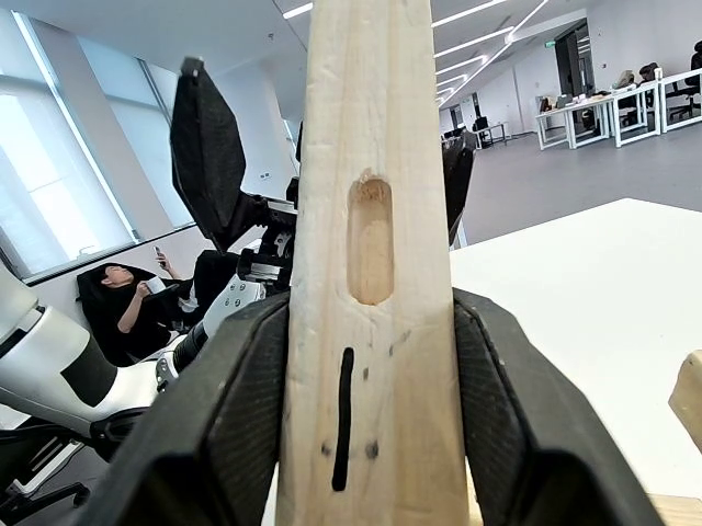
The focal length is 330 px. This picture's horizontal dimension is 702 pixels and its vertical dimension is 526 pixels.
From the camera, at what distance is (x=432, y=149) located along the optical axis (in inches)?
3.56

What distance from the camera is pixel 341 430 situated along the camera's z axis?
0.236 feet

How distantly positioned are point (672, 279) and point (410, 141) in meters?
0.473

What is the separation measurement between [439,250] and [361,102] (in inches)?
1.97

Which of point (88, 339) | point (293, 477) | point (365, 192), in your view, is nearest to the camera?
point (293, 477)

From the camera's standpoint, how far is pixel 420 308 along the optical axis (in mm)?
78

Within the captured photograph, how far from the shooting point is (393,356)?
0.248ft

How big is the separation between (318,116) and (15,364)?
0.317 meters

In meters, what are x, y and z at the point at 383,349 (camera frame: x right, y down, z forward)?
(0.004, 0.016, 0.076)

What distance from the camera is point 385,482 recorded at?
0.070m

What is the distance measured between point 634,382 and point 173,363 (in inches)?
15.72

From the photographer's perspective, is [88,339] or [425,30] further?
[88,339]

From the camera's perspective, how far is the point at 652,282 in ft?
1.343

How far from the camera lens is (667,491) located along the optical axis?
202 millimetres

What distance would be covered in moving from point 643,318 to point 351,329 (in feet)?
1.357

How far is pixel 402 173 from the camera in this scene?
89 millimetres

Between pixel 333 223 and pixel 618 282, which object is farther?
pixel 618 282

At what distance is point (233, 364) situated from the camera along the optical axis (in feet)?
0.201

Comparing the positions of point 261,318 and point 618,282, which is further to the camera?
point 618,282

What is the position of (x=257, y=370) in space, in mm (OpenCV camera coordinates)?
(-21, 18, 66)

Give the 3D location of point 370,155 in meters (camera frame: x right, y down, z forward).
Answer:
(0.001, -0.034, 0.091)

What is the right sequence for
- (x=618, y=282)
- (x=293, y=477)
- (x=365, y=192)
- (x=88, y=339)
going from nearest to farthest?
(x=293, y=477)
(x=365, y=192)
(x=88, y=339)
(x=618, y=282)

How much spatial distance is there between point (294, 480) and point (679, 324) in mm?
418
